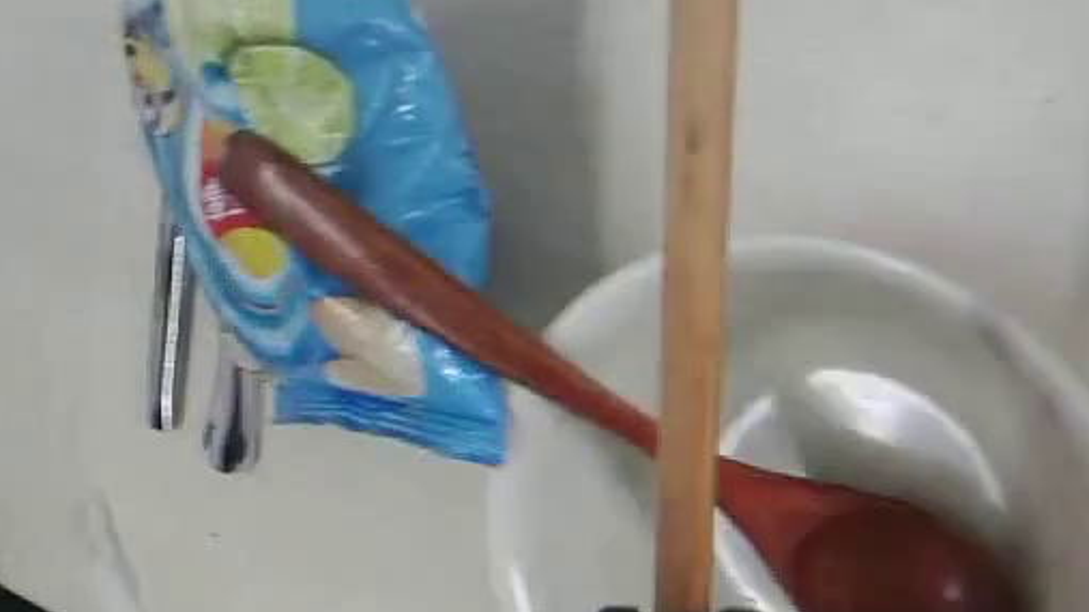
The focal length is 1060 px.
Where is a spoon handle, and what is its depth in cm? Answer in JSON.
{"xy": [303, 207], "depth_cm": 19.9}
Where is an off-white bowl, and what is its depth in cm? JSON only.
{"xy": [877, 379], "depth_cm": 23.2}
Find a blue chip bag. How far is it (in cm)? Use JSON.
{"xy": [299, 46], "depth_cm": 20.6}
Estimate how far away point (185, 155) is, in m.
0.256
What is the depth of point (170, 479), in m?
0.347
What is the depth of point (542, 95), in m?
0.263
